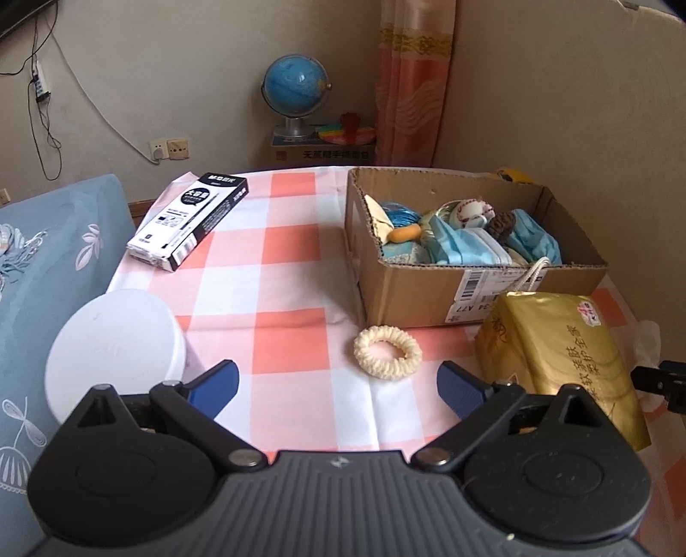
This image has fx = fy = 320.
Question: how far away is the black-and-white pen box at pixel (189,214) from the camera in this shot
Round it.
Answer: 31 cm

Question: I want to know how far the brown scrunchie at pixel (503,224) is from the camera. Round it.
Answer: 25 cm

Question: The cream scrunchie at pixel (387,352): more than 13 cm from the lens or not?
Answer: yep

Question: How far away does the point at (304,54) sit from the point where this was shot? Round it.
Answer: 90 cm

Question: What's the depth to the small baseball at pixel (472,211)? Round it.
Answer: 28 cm

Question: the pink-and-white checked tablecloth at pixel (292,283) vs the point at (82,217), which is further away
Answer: the point at (82,217)

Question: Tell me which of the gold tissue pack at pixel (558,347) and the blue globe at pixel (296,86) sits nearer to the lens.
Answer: the gold tissue pack

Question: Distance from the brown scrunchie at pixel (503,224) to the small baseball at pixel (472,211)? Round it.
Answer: 3 cm

